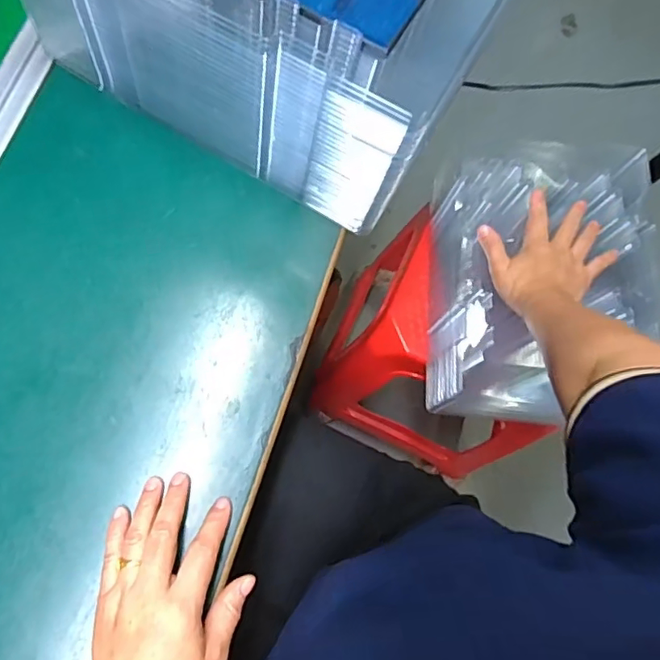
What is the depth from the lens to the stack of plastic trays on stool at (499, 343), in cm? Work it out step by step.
Edge pixels: (541, 142), (541, 424)
Physical size across the view ≈ 35.3 cm
Size in the image = 424 − 142 = 282 px
Focal length ≈ 530 px
Depth = focal length × physical size / size in the image = 530 × 35.3 / 282 = 66.3 cm
